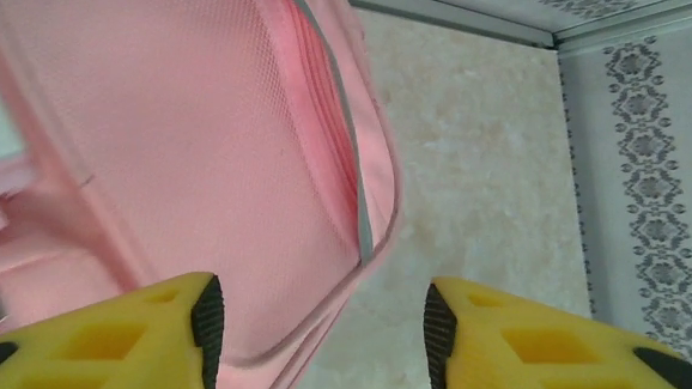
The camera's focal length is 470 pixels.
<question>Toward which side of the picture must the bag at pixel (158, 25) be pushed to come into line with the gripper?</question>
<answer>right</answer>
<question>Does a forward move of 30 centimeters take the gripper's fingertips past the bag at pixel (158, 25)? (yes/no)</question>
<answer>yes</answer>
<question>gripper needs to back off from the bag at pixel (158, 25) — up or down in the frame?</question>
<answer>down</answer>
